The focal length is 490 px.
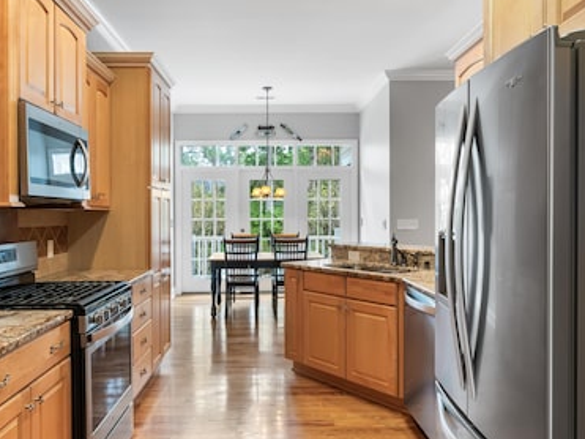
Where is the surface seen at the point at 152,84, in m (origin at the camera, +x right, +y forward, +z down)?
(-1.06, 3.67, -1.02)

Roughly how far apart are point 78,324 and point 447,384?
1.50 meters

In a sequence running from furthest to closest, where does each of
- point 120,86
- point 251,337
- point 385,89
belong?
point 385,89
point 251,337
point 120,86

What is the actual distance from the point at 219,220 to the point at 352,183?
6.98 feet

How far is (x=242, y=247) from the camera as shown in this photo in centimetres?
607

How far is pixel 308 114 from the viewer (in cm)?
760

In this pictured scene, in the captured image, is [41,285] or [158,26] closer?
[41,285]

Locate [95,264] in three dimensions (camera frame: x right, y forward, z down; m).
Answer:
(-1.44, 3.54, 0.32)

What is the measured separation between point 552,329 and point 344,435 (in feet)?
6.31

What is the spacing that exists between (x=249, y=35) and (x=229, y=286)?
122 inches

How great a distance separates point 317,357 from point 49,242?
2044 mm

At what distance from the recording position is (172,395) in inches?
136

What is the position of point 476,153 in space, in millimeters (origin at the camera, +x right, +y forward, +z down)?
(570, 1560, -204)

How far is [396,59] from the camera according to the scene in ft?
17.3

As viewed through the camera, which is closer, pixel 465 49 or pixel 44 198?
pixel 44 198

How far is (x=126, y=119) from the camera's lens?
141 inches

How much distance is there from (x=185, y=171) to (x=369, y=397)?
5.09 m

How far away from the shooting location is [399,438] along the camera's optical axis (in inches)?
113

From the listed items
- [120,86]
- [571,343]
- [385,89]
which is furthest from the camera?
[385,89]

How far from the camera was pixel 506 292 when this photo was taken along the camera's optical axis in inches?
55.7

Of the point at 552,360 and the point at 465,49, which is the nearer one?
the point at 552,360

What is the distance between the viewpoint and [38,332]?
1.74m

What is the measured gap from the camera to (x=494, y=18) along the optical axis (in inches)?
80.2
